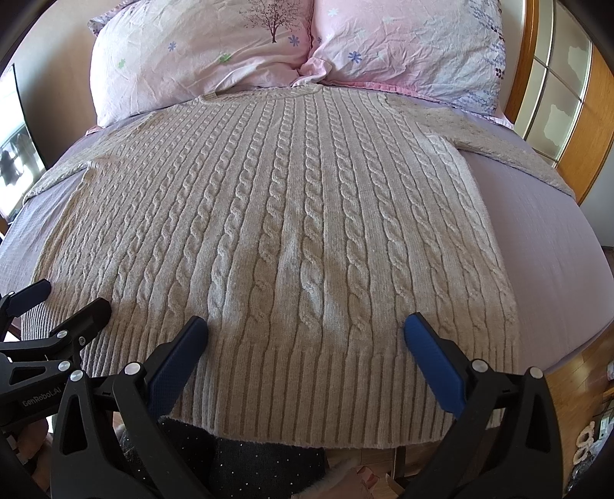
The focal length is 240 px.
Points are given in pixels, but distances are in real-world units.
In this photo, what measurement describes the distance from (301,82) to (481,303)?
441 mm

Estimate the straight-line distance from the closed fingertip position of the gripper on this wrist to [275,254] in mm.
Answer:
40

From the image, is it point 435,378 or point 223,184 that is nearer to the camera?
point 435,378

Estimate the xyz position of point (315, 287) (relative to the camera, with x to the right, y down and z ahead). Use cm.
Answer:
(0.5, 1.9, 12.3)

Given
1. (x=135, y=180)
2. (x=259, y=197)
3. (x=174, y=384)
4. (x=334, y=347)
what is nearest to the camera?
(x=174, y=384)

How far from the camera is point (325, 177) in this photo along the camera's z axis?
0.594 feet

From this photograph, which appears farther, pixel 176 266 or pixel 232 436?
pixel 176 266

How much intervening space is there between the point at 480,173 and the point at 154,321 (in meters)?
0.320

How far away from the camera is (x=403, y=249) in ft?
0.448

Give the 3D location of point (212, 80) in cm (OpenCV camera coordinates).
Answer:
(-17.8, -32.3, 33.8)

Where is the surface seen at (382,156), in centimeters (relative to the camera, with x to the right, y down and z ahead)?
(7.1, -8.8, 20.2)

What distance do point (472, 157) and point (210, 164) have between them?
29.7cm

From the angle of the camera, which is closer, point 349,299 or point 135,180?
point 349,299

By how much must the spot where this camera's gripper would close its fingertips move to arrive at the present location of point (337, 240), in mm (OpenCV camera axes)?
(18, -43, 13)

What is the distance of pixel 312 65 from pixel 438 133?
279mm

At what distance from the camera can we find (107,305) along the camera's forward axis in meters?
0.110

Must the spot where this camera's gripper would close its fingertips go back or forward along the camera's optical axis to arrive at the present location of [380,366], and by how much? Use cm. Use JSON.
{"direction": "back", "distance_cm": 3.2}

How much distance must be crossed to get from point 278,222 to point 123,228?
13.6cm

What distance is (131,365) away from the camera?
6.0cm

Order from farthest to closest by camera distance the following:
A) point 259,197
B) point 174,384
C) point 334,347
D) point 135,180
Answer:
1. point 135,180
2. point 259,197
3. point 334,347
4. point 174,384

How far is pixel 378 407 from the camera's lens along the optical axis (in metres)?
0.086

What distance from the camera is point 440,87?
333 mm

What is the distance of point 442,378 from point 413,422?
3.5 cm

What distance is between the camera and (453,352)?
0.231 feet

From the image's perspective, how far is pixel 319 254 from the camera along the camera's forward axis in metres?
0.136

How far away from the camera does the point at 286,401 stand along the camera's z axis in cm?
8.9

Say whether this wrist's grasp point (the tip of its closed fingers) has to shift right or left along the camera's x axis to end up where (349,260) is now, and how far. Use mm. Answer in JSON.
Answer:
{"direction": "right", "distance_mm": 23}
